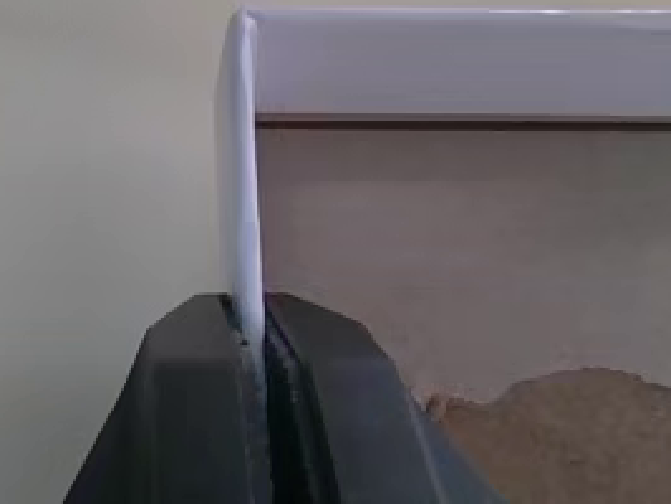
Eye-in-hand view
The spot at (601, 414) is at a depth of eleven centimetres.
For the spot at (573, 233) versus the thin wall at (240, 160), the deeper object is the spot at (573, 233).
Between the spot at (198, 432) and the spot at (452, 187), the greater distance from the camera belongs to the spot at (452, 187).
In the real scene, the thin wall at (240, 160) and the spot at (573, 233) are separated by four centimetres, point to point.
The 3D distance between the spot at (576, 248) and the spot at (601, 414) comes to two centimetres.
From the lens, the spot at (470, 177) is about twelve centimetres away.
From where the picture was taken, the spot at (248, 275) is about nine centimetres away.
